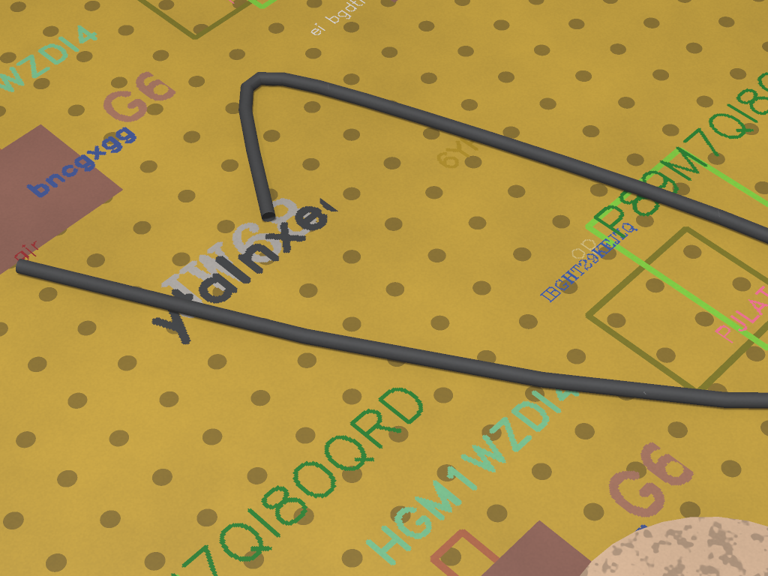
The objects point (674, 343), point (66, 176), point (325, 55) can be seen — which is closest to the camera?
point (674, 343)

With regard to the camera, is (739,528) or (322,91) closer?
(739,528)

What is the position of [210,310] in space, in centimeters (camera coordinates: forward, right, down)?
(45.8, -5.0, 0.6)

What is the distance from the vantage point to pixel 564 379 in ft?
1.450

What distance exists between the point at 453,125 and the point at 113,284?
12.0cm

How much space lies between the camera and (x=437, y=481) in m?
0.427

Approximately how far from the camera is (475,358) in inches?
17.81

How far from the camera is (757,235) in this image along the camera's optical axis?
477 millimetres

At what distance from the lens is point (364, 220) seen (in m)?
0.485

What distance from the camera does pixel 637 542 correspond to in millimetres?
410

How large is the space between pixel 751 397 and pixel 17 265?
0.707ft

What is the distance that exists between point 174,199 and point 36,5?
4.19 inches

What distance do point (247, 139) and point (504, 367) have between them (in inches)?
4.66

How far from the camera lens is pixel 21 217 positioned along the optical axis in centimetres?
48.7

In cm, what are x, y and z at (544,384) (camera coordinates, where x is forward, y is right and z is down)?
(44.3, 4.5, 2.7)

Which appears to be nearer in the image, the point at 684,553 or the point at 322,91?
the point at 684,553

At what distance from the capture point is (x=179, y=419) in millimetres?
440

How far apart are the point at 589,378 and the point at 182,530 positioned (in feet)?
0.391

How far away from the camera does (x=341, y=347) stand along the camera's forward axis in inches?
17.77

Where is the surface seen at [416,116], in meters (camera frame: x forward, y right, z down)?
(0.508, 0.010, -0.055)

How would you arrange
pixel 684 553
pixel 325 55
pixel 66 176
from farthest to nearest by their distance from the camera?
pixel 325 55
pixel 66 176
pixel 684 553

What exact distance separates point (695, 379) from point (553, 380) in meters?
0.041

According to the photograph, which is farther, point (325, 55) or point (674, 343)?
point (325, 55)
